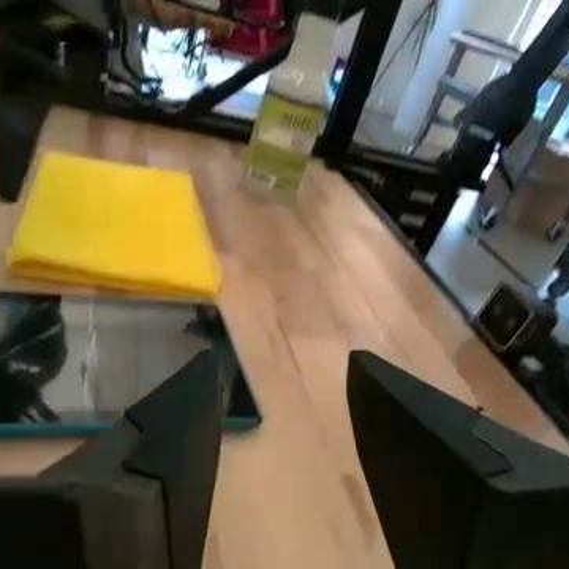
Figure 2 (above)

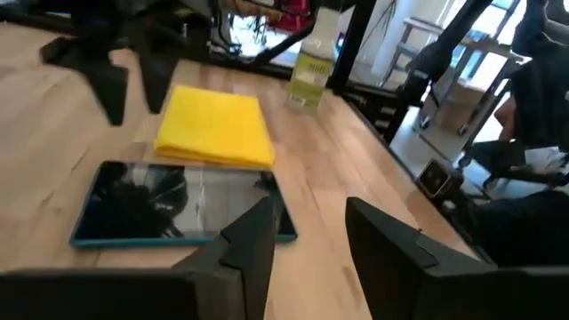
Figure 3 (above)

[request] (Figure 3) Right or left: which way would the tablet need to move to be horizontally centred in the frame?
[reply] Right.
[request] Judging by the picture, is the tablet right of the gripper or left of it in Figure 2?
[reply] Left.
